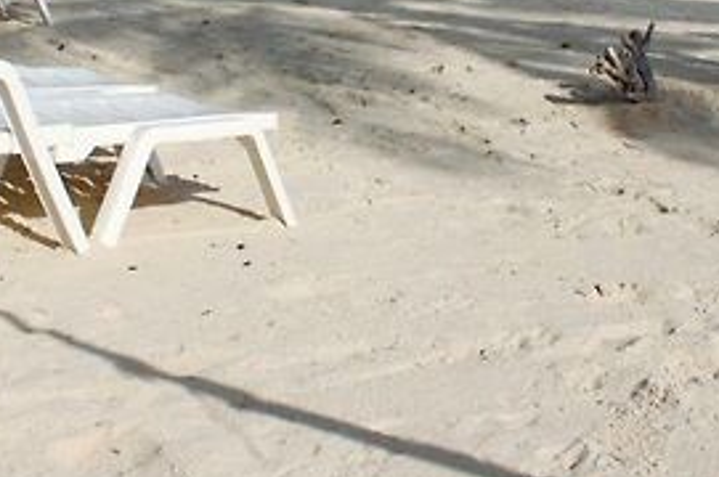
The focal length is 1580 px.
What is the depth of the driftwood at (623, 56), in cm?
637.9
